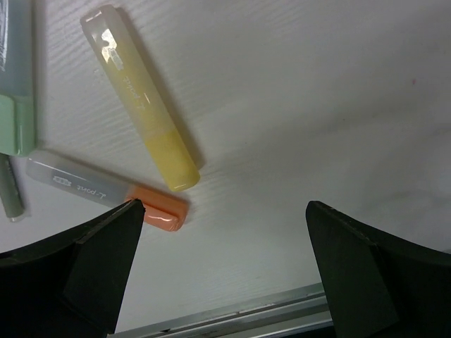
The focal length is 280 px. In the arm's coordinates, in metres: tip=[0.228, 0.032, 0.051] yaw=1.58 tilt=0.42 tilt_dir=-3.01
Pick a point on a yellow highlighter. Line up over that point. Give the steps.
Yellow highlighter: at (106, 31)
Going straight down, the gripper lands at: (228, 166)
Offset right in the picture ≈ -0.070 m
Offset up in the picture ≈ 0.088 m
Picture right, in the arm's axes = (cos(yaw), sin(yaw)) = (cos(1.58), sin(1.58)) = (-0.009, 1.000)
Picture up, in the arm's axes = (-sin(yaw), cos(yaw)) = (-1.000, -0.009)
Move = offset right × picture right + offset up × picture up = -0.070 × (-0.009, 1.000) + 0.088 × (-1.000, -0.009) = (-0.087, -0.071) m
Target = tip + move = (0.228, 0.032) + (-0.087, -0.071) = (0.141, -0.039) m
Distance to move = √((-0.087)² + (-0.071)²) = 0.112 m
Lined up before the move (within 0.02 m)? 0.112 ≥ 0.02, so no
